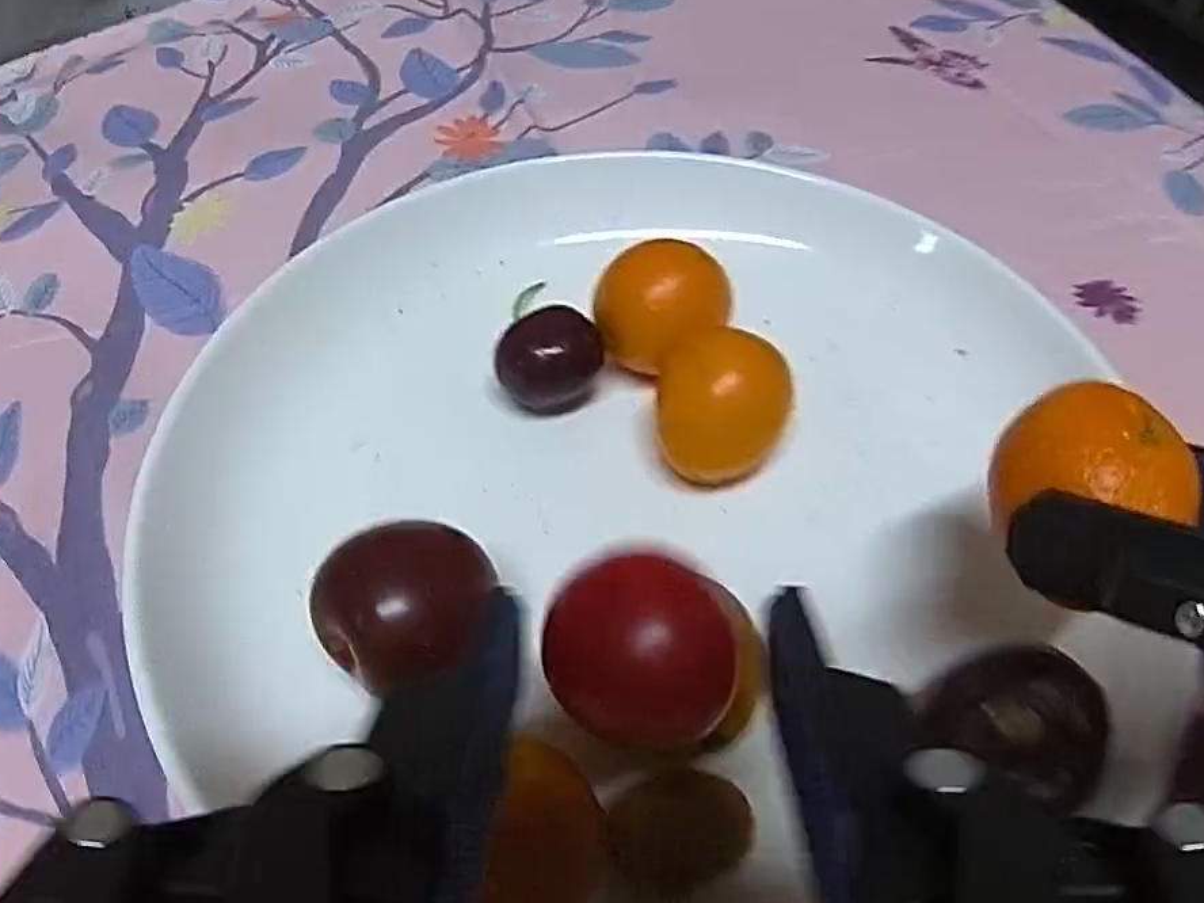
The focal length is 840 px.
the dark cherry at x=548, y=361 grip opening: 3 centimeters
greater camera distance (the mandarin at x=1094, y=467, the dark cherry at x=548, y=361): The dark cherry
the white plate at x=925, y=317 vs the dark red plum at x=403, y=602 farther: The white plate
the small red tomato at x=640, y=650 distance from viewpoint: 12 centimeters
